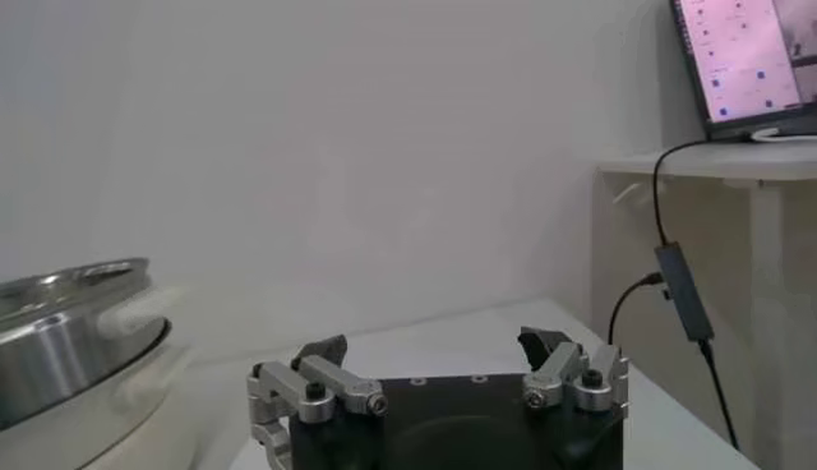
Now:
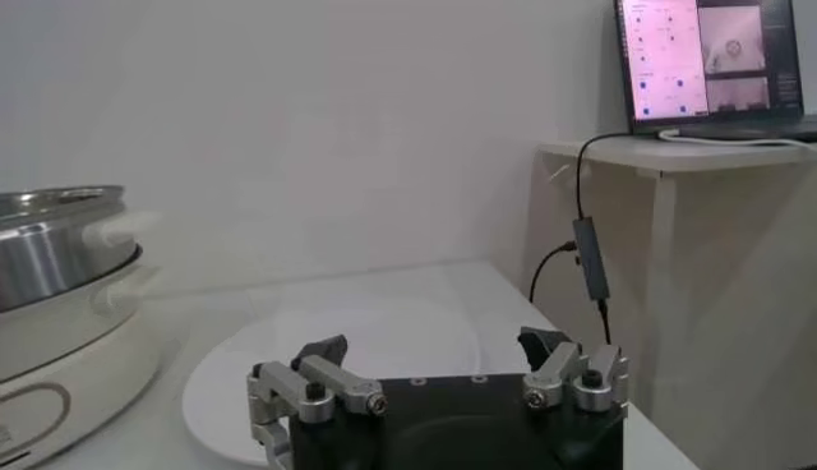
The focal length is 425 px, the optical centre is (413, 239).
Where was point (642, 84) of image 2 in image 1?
[715, 82]
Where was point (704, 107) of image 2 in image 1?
[794, 99]
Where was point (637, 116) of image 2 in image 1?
[713, 119]
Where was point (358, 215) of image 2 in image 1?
[404, 260]
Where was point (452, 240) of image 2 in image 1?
[510, 278]
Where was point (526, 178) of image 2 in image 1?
[587, 201]
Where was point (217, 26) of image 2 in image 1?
[244, 79]
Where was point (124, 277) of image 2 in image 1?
[148, 365]
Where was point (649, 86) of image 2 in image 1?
[723, 83]
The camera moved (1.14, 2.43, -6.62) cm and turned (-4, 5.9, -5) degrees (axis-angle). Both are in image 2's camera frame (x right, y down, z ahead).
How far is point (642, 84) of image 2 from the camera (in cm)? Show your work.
Match in image 1: (715, 82)
Lens distortion: small
With the camera's turn undone = (715, 82) rotated by (4, -5.9, 5) degrees = (673, 83)
Shift in x = 673 - 642 = 31 px
Pixels from centre = 673 - 413 = 260 px
Depth = (focal length * move right - pixels from centre * move ahead) / shift = (425 * 1.14 - 260 * (-6.62)) / 31 = (484.5 - (-1721.2)) / 31 = 2205.7 / 31 = 71.2 cm
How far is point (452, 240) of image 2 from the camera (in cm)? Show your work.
Match in image 1: (510, 278)
Lens distortion: small
With the camera's turn undone = (510, 278) rotated by (4, -5.9, 5) degrees = (462, 254)
Shift in y = 254 - 240 = 14 px
Pixels from centre = 254 - 239 = 15 px
Depth = (focal length * move down - pixels from centre * move ahead) / shift = (425 * 2.43 - 15 * (-6.62)) / 14 = (1032.75 - (-99.3)) / 14 = 1132.05 / 14 = 80.9 cm
